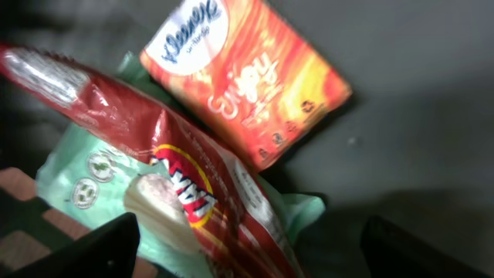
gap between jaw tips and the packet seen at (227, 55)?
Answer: 6.8 cm.
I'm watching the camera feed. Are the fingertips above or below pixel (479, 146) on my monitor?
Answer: Below.
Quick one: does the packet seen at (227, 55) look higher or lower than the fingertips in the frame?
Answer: Higher.
